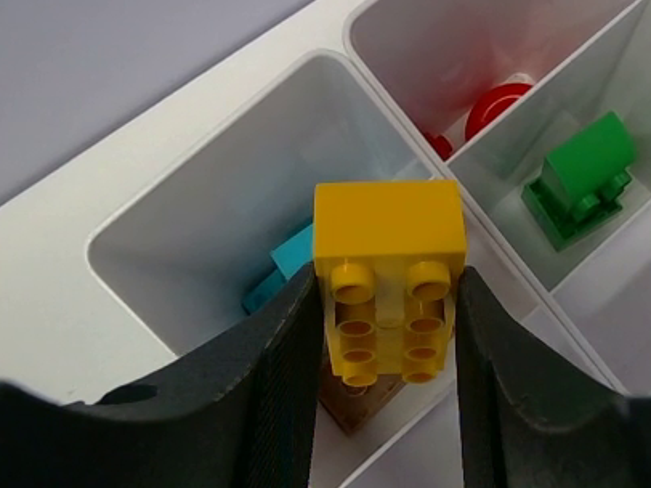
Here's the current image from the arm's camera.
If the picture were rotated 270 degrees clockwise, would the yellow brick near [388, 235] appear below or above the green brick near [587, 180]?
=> below
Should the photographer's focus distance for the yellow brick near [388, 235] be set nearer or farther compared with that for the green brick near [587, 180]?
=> nearer
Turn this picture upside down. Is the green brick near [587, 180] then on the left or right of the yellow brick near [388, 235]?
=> left
